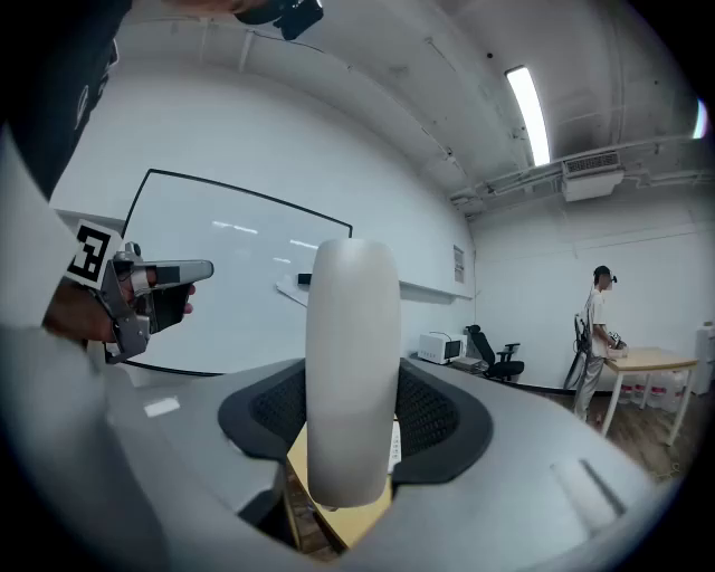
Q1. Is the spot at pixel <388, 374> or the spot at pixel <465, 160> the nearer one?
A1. the spot at pixel <388, 374>

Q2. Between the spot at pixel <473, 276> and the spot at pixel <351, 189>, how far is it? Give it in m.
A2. approximately 2.72 m

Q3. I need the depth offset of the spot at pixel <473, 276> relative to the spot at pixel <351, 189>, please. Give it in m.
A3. approximately 1.46 m

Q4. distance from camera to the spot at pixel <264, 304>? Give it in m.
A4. approximately 0.74 m

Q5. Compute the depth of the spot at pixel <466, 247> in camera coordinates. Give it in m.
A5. approximately 2.72 m

